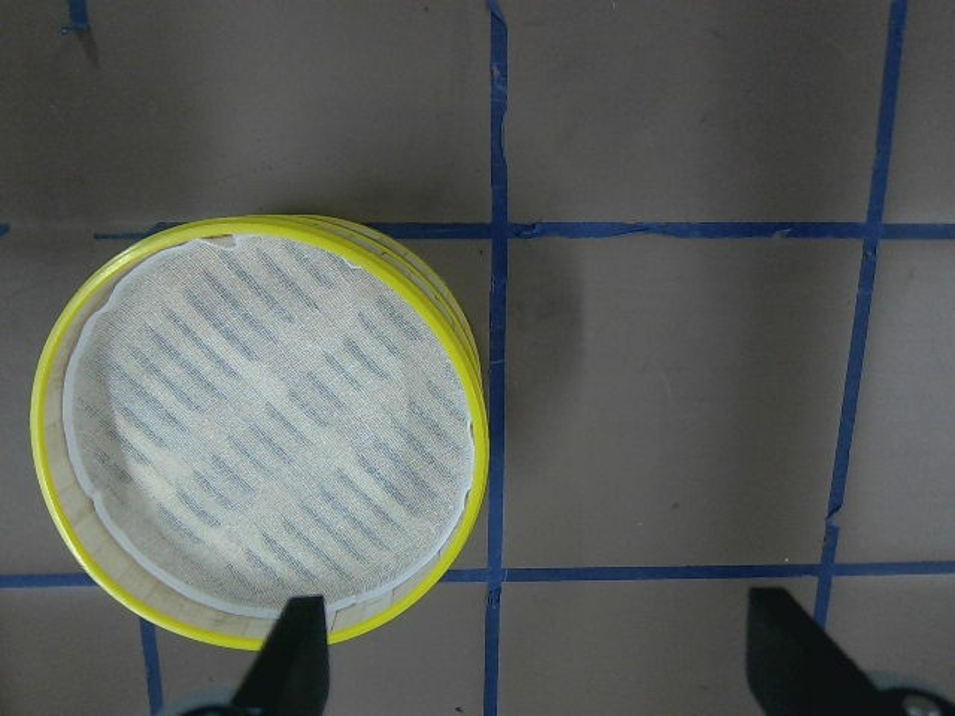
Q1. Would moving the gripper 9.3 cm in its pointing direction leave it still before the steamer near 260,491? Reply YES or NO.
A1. YES

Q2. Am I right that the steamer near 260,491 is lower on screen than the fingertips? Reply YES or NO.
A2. NO

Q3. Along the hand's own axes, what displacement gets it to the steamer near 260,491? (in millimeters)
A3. Left 131 mm; down 38 mm; forward 210 mm

